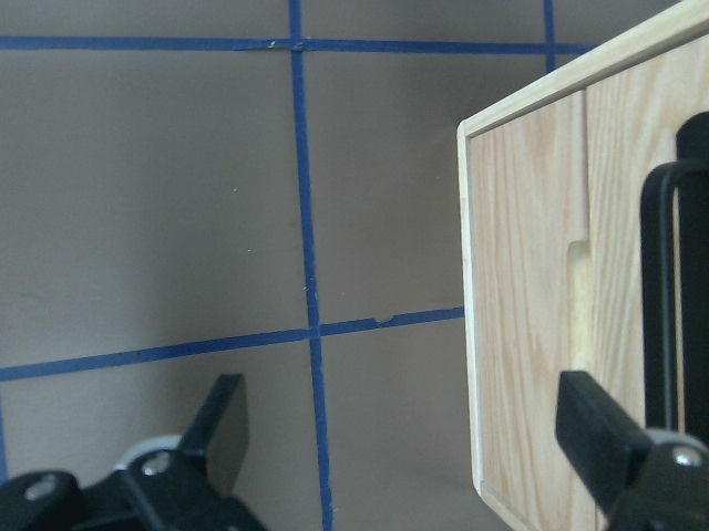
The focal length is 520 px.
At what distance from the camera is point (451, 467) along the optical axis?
45.9cm

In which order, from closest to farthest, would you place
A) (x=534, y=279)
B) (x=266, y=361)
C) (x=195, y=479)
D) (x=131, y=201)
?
(x=195, y=479) → (x=534, y=279) → (x=131, y=201) → (x=266, y=361)

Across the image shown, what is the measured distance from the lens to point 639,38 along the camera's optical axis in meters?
0.256

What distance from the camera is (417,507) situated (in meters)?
0.452

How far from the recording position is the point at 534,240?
35.1 cm

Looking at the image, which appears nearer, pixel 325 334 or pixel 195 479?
pixel 195 479

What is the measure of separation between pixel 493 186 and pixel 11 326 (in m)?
0.366

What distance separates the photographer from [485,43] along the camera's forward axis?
448 mm

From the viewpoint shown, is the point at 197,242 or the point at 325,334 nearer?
the point at 197,242

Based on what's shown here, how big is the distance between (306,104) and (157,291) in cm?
18.5

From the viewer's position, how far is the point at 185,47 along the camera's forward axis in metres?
0.386

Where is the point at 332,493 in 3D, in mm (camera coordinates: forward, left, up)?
(432, 26, -192)

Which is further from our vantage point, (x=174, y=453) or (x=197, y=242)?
(x=197, y=242)

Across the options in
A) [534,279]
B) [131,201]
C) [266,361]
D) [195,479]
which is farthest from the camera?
[266,361]

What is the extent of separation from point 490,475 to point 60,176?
0.409m

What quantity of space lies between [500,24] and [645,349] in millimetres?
333

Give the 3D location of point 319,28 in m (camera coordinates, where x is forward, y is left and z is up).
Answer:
(0.411, 0.035, 0.188)

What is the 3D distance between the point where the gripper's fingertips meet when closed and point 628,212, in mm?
182

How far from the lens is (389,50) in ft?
1.399

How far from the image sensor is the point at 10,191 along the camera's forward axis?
1.189 ft

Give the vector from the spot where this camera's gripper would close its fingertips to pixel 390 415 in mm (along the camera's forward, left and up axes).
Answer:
(282, -11, -91)

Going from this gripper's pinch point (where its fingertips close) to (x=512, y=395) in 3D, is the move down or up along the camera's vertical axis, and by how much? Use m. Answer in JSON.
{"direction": "down", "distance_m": 0.062}

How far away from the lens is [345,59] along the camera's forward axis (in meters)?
0.417

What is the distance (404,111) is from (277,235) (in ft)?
0.485

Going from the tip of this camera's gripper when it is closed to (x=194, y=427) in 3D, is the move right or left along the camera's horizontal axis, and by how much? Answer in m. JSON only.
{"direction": "left", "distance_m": 0.049}

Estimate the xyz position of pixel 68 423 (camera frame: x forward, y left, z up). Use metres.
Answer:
(0.378, 0.216, -0.117)

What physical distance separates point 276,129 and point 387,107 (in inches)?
3.68
